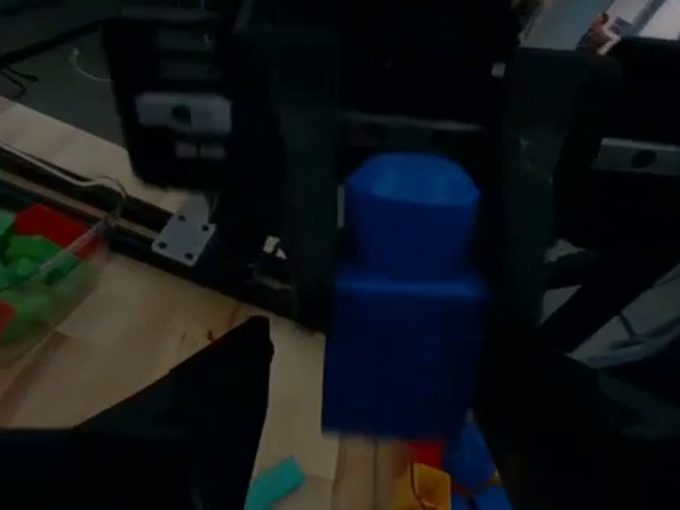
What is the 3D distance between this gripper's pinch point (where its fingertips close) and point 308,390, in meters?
0.378

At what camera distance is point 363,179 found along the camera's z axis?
0.092 meters

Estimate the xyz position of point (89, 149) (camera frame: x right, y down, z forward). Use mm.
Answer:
(-328, -138, 591)

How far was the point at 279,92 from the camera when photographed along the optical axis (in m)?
0.118

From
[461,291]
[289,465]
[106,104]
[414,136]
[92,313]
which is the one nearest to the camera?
[461,291]

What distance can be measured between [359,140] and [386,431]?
0.088 meters

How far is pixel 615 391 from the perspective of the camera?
0.069m

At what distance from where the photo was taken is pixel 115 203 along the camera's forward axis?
516 millimetres

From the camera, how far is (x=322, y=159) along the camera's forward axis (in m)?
0.101

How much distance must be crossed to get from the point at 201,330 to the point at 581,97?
41.7 centimetres

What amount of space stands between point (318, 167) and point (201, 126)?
0.231 feet

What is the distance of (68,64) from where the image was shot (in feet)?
7.678

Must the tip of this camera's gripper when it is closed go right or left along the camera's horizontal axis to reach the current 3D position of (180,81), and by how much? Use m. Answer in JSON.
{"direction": "left", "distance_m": 0.058}

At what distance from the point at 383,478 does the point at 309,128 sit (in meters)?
0.402

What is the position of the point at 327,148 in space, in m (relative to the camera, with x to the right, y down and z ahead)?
(-0.003, -0.024, 0.104)

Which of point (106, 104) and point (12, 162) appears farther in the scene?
point (106, 104)

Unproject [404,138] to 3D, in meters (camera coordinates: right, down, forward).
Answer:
(0.020, -0.037, 0.145)

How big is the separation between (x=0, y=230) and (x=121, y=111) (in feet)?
1.151

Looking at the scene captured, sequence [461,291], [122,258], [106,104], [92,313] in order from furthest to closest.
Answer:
1. [106,104]
2. [122,258]
3. [92,313]
4. [461,291]

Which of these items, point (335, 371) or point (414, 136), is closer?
point (335, 371)

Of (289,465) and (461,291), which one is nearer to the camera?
(461,291)

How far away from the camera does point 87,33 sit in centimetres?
267.2

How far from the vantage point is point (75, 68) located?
7.651ft

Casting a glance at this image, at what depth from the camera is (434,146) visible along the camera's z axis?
14.6 centimetres

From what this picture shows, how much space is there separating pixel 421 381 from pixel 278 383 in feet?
1.254

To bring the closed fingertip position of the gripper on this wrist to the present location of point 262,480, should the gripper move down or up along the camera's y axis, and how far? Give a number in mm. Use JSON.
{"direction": "down", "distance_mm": 162}

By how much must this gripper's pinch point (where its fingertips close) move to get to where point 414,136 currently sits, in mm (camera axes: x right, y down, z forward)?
(16, -57, 35)
